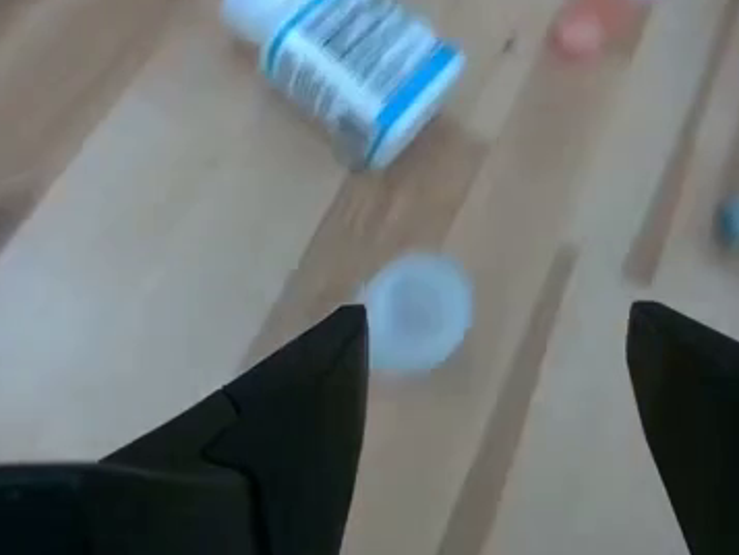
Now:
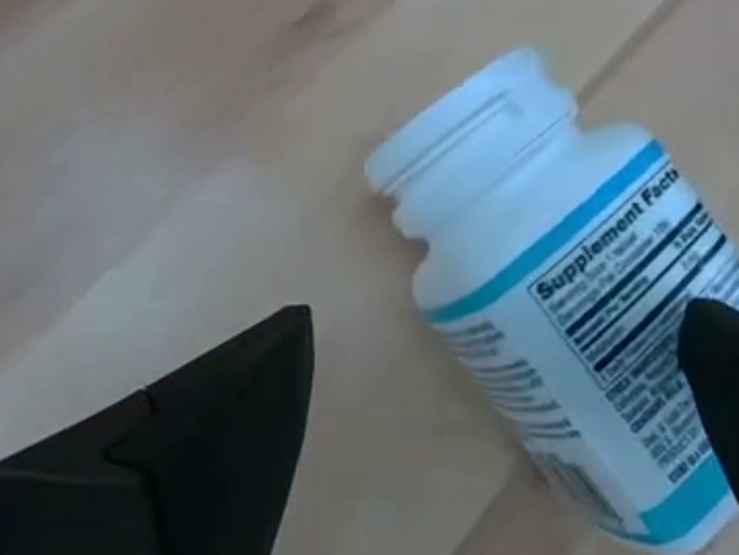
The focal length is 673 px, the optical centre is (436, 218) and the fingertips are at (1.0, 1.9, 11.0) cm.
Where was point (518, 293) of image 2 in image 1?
[301, 31]
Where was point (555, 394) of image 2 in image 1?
[330, 73]
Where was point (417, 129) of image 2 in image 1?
out of view
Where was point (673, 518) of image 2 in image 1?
[398, 110]
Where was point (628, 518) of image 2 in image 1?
[371, 131]
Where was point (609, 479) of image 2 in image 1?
[356, 112]
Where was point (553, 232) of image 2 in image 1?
[312, 4]
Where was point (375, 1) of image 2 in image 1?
out of view
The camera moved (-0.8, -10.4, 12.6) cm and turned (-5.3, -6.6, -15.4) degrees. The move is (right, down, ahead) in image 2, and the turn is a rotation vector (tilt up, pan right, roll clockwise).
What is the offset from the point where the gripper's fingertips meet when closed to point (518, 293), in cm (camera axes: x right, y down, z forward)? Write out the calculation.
In image 1: (301, 31)
Lens distortion: small
Corrected for the turn = (301, 31) rotated by (5.3, 6.6, 15.4) degrees = (440, -54)
Disparity in y = -54 - 293 = -347 px
Pixels from centre = -54 - 218 = -272 px
Depth = (focal length × move down - pixels from centre × move ahead) / disparity = (673 × (-10.4) - (-272) × 12.6) / (-347) = (-6999.2 - (-3427.2)) / (-347) = -3572 / (-347) = 10.3 cm
Right of the camera = (x - centre x) × depth / focal length = (518 - 436) × 10.3 / 673 = 1.3 cm
Down from the camera = (y - centre y) × depth / focal length = (293 - 218) × 10.3 / 673 = 1.1 cm
Offset = (right, down, depth) - fingertips = (1.3, 1.1, 10.3) - (1.0, 1.9, 11.0) = (0.3, -0.8, -0.7) cm
Between the fingers? yes
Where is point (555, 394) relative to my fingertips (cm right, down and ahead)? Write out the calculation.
In image 1: (330, 73)
Lens distortion: small
Corrected for the turn = (330, 73) rotated by (5.3, 6.6, 15.4) degrees = (457, -5)
Disparity in y = -5 - 394 = -399 px
Pixels from centre = -5 - 218 = -223 px
Depth = (focal length × move down - pixels from centre × move ahead) / disparity = (673 × (-10.4) - (-223) × 12.6) / (-399) = (-6999.2 - (-2809.8)) / (-399) = -4189.4 / (-399) = 10.5 cm
Right of the camera = (x - centre x) × depth / focal length = (555 - 436) × 10.5 / 673 = 1.9 cm
Down from the camera = (y - centre y) × depth / focal length = (394 - 218) × 10.5 / 673 = 2.7 cm
Offset = (right, down, depth) - fingertips = (1.9, 2.7, 10.5) - (1.0, 1.9, 11.0) = (0.9, 0.8, -0.5) cm
Between the fingers? yes
